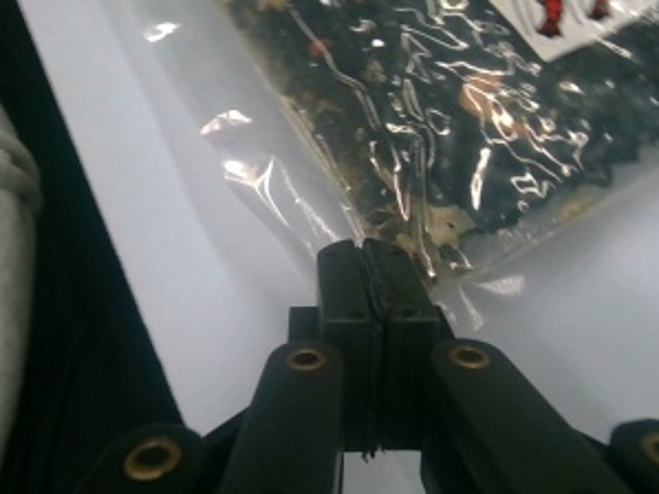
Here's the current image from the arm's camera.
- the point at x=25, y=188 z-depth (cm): 21
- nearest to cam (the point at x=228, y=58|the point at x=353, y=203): point at x=353, y=203
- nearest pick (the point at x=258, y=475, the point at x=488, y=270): point at x=258, y=475
